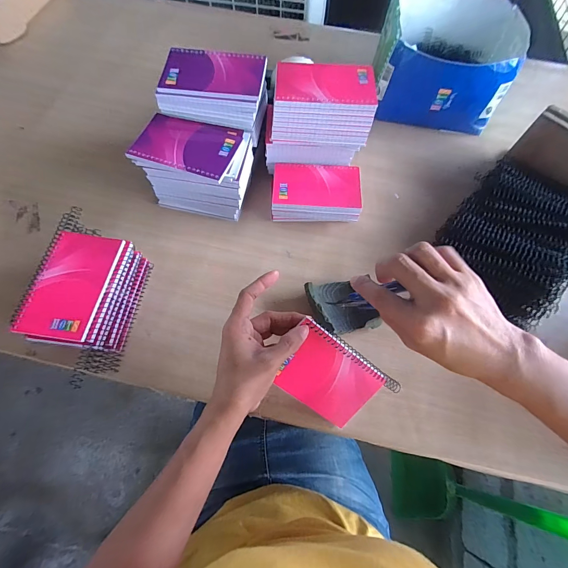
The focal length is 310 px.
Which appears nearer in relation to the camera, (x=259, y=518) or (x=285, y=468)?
(x=259, y=518)

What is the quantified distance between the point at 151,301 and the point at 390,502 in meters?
1.160

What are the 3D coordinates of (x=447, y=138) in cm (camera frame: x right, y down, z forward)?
(32.5, -29.1, 61.4)

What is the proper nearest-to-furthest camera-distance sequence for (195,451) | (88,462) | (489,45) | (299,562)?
(299,562) → (195,451) → (489,45) → (88,462)

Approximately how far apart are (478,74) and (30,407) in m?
1.743

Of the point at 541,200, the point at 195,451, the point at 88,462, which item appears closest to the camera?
the point at 195,451

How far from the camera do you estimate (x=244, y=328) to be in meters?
0.315

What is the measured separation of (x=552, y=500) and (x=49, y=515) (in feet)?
5.051

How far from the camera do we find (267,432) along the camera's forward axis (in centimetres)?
55.8

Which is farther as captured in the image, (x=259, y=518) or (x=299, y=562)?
(x=259, y=518)

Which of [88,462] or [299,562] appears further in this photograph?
[88,462]

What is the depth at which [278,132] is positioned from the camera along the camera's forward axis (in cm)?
42.4

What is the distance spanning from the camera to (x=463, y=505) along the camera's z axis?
1.087 meters

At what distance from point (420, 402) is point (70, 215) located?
0.520 metres

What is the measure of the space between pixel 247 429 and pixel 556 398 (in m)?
0.472

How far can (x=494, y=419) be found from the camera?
1.303ft

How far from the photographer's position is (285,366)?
0.340 m

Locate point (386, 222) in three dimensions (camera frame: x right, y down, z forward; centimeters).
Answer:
(16.6, -10.1, 50.7)

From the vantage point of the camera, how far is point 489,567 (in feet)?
2.969

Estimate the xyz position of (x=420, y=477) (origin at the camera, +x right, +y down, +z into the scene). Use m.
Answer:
(0.493, 0.694, 1.157)

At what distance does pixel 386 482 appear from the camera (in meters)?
1.158

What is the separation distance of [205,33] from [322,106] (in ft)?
1.717

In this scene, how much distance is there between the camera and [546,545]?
29.31 inches
